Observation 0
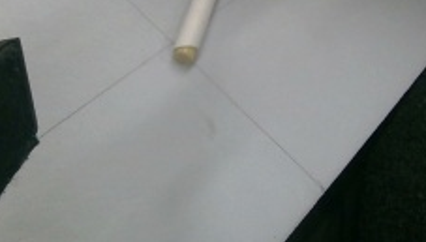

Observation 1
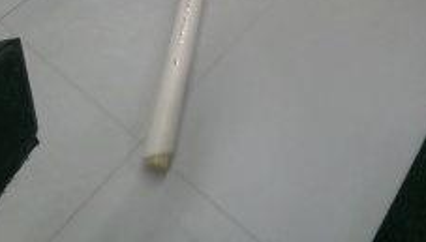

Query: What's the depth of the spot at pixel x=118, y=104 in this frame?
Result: approx. 0.187 m
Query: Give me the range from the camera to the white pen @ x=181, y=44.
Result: approx. 0.194 m
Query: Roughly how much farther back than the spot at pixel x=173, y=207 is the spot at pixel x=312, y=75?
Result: approx. 0.039 m
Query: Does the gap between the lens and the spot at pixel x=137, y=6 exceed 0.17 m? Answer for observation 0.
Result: yes
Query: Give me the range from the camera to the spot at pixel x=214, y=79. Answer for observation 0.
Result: approx. 0.211 m
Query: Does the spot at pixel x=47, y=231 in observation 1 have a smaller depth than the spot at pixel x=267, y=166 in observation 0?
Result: yes
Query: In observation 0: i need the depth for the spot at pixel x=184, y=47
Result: approx. 0.203 m
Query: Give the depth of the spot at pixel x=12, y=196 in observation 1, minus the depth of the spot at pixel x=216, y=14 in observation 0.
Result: -0.065 m
